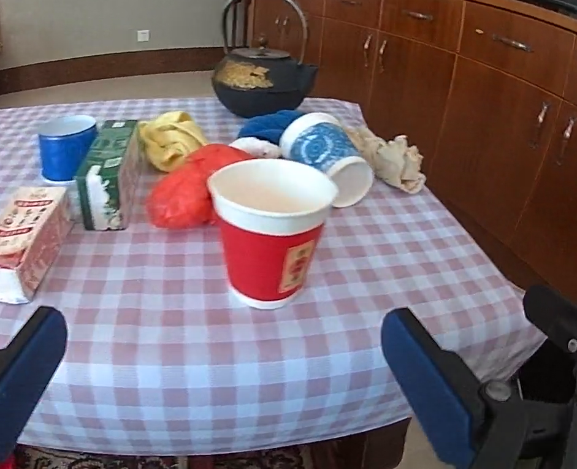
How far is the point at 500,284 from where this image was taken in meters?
0.291

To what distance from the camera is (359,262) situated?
29.8 cm

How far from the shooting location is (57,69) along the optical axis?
2067 millimetres

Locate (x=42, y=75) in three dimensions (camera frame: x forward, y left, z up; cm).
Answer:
(203.1, 169.2, 110.7)

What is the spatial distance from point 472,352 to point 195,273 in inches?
8.71

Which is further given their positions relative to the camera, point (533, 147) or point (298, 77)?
point (533, 147)

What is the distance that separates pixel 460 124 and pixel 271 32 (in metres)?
1.329

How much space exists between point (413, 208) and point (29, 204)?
36.1 cm

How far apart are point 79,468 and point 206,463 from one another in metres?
0.181

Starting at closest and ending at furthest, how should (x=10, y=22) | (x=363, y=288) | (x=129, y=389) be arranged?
(x=129, y=389)
(x=363, y=288)
(x=10, y=22)

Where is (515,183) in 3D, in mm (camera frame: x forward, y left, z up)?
(923, -656, 126)

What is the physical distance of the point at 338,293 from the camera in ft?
0.875

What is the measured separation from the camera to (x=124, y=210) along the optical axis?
0.945ft

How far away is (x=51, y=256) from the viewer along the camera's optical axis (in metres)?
0.248

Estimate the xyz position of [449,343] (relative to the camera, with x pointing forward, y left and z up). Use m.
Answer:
(0.246, -0.119, -0.079)

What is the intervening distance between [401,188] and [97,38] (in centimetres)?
257.0

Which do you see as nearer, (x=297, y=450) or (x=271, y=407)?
(x=271, y=407)

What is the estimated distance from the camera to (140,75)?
7.877ft

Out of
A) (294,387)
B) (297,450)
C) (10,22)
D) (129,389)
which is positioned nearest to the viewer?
(129,389)

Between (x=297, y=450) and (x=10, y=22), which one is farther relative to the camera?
(x=10, y=22)

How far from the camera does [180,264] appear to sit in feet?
0.889

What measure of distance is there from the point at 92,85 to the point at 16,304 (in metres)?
2.503

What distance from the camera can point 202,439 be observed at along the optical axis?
9.16 inches
